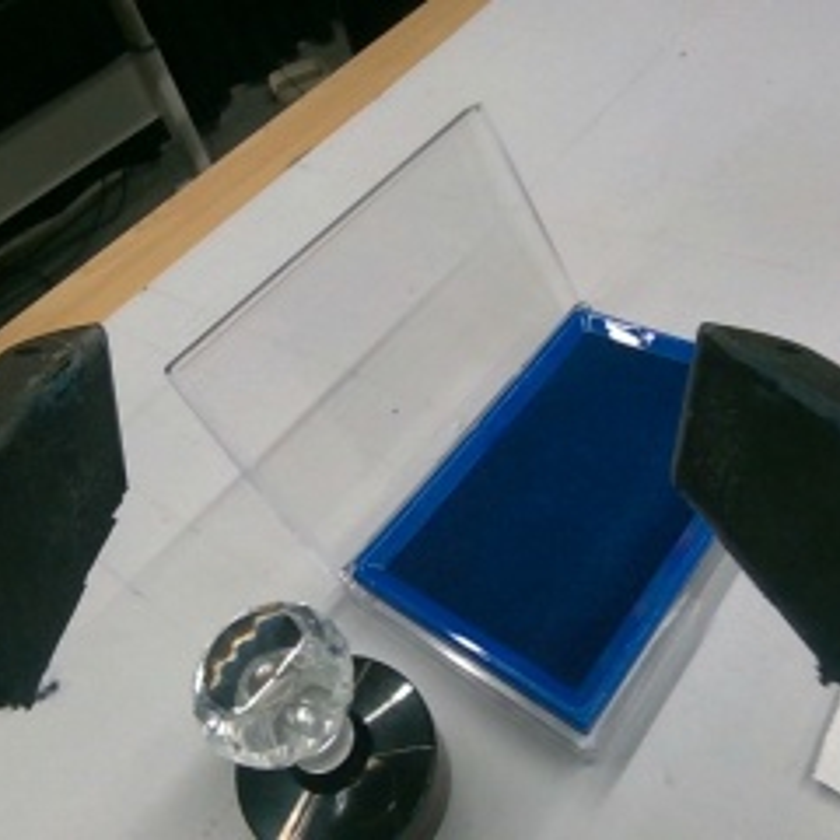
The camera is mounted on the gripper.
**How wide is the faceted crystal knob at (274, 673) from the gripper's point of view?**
about 3.2 centimetres

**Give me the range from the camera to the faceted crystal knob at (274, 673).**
about 15.3 centimetres

